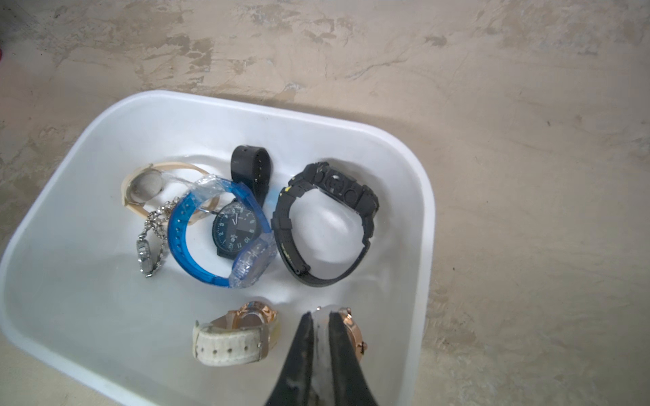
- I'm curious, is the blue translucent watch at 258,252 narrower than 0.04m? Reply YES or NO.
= NO
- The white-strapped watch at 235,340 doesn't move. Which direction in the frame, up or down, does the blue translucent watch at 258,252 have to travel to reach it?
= down
